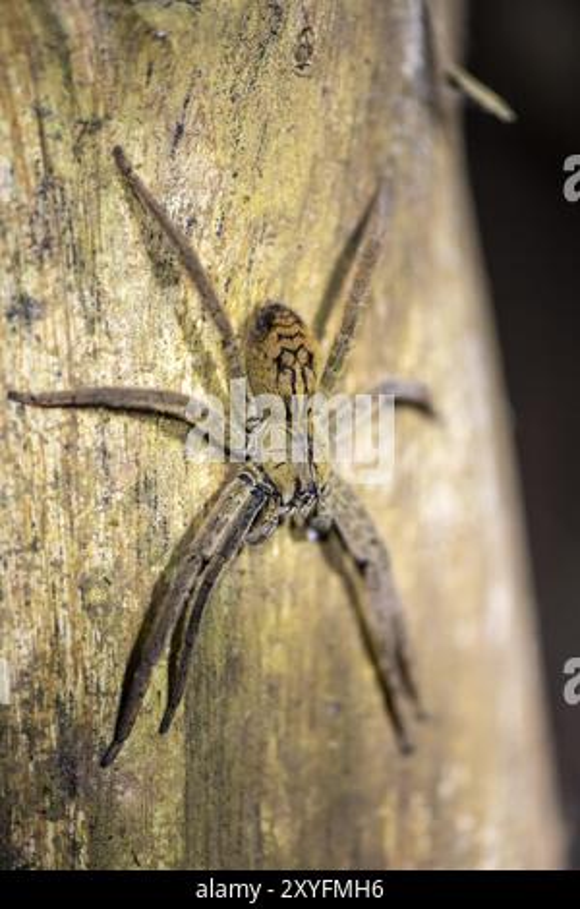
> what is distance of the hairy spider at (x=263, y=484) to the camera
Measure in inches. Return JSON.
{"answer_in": 9.3}
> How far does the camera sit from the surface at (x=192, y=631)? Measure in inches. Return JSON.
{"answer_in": 8.9}
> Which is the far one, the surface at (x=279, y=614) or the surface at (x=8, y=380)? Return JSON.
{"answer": "surface at (x=279, y=614)"}
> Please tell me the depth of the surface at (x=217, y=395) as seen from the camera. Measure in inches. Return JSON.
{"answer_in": 9.0}
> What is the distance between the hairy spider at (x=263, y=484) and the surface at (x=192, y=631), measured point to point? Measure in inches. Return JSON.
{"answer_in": 0.9}
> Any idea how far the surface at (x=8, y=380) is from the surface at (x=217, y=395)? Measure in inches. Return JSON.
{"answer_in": 1.1}
